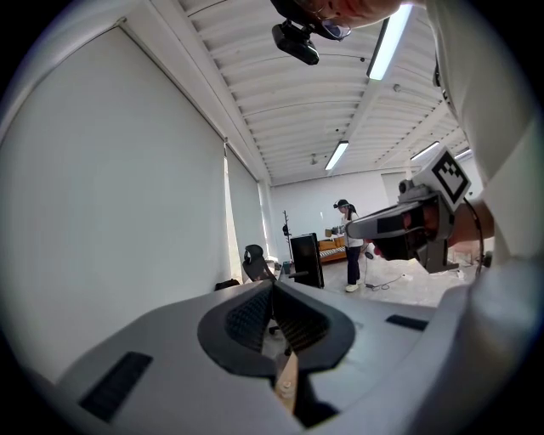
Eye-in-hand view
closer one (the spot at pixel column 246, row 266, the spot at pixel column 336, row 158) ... spot at pixel column 246, row 266
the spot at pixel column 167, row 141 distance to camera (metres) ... 0.69
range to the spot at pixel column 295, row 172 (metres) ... 4.18
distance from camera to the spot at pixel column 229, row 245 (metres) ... 1.52
